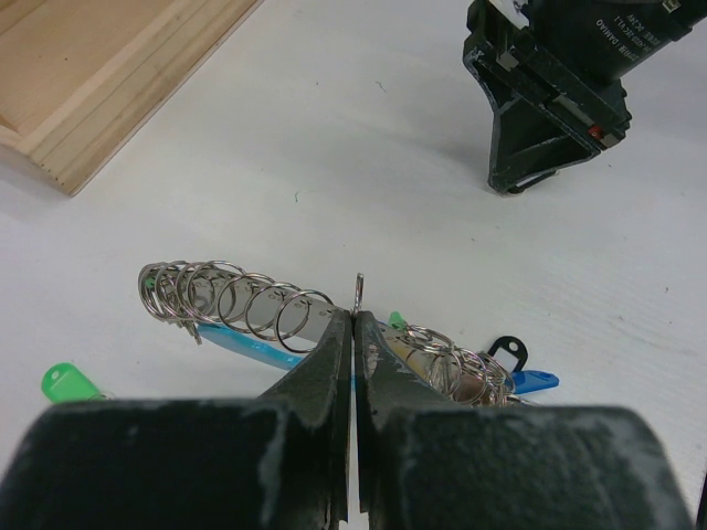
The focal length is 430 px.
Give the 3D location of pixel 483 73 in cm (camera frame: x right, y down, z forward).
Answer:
(6.4, -9.9, 22.2)

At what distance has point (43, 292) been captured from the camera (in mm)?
307

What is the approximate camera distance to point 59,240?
326 millimetres

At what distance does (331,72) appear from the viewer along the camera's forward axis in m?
0.395

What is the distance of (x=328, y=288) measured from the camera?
0.296 m

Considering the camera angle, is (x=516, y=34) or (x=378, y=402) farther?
(x=516, y=34)

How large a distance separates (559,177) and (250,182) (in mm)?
240

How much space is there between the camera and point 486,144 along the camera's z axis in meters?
0.346

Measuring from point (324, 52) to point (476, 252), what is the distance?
0.248 m

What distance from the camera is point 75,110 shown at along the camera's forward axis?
31.7 centimetres

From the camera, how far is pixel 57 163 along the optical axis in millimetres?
321

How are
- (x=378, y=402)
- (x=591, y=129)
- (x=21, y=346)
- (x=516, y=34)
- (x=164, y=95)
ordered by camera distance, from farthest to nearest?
(x=164, y=95) → (x=21, y=346) → (x=591, y=129) → (x=516, y=34) → (x=378, y=402)

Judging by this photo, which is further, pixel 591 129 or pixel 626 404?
pixel 626 404

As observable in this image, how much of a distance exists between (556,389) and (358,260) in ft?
0.493

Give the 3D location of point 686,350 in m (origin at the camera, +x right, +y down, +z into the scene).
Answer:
(0.202, 0.054, 0.264)

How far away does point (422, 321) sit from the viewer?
28.2 centimetres

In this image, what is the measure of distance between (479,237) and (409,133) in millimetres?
111

